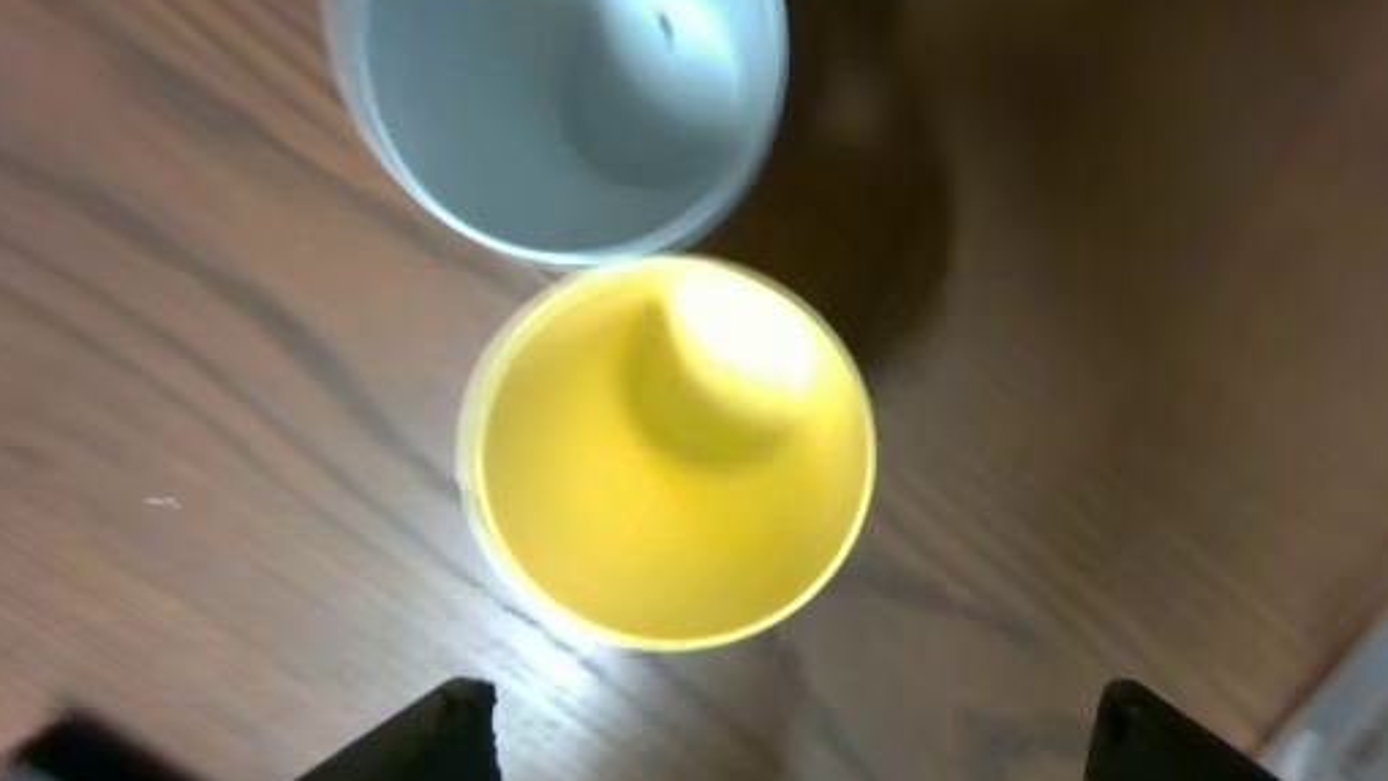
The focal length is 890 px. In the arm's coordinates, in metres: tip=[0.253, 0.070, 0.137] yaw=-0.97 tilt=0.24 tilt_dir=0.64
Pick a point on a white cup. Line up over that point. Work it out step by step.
White cup: at (559, 50)
Spot straight below the gripper: (780, 433)
Offset right in the image ≈ -0.057 m
Offset up in the image ≈ 0.097 m
Image right, in the arm's axes = (cos(yaw), sin(yaw)) = (cos(-0.97), sin(-0.97)) = (0.565, -0.825)
Image up, in the arm's axes = (-sin(yaw), cos(yaw)) = (0.825, 0.565)
Move = offset right * image right + offset up * image up = -0.057 * (0.565, -0.825) + 0.097 * (0.825, 0.565) = (0.048, 0.102) m
Target = tip + move = (0.253, 0.070) + (0.048, 0.102) = (0.301, 0.172) m
Distance to move = sqrt(0.048^2 + 0.102^2) = 0.113 m
Lined up to begin with (within 0.02 m)? 0.113 >= 0.02, so no
